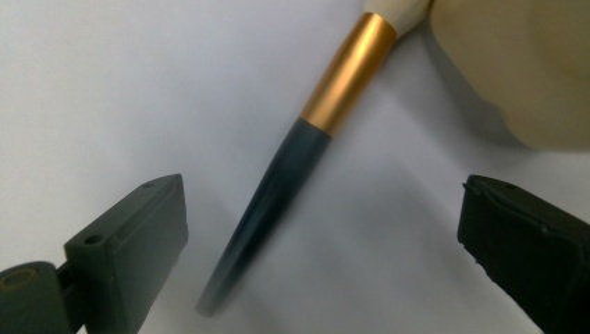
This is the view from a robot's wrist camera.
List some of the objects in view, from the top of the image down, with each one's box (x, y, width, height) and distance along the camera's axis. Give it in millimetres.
1. beige object: [431, 0, 159, 150], 86 mm
2. makeup brush: [198, 0, 232, 316], 108 mm

